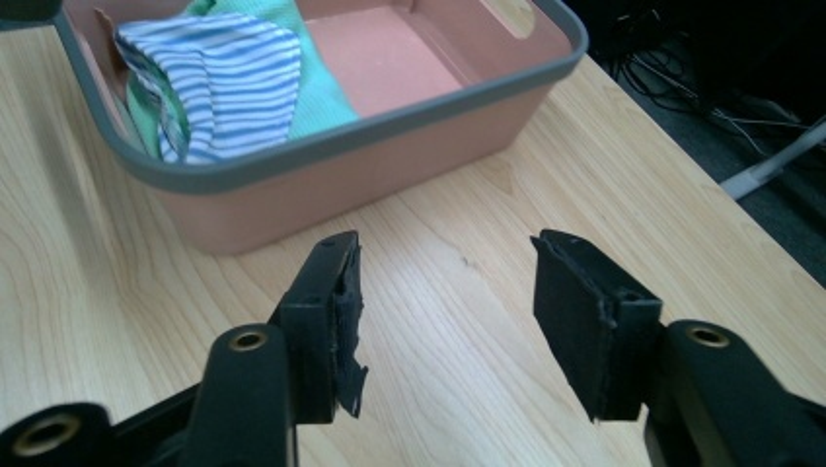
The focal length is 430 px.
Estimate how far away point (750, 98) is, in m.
1.638
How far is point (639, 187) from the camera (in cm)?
33.8
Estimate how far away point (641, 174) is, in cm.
34.7
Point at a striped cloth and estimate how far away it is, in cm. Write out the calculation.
Position in the image: (213, 63)
Edge pixels: (147, 93), (298, 80)
Span in pixels = √((298 - 147)² + (93 - 80)²) = 152 px
Real span ≈ 8.9 cm
Depth = focal length · real span / span in pixels = 430 · 8.9 / 152 = 25.2 cm
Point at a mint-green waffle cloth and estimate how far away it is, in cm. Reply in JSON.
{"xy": [326, 111], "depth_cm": 26.6}
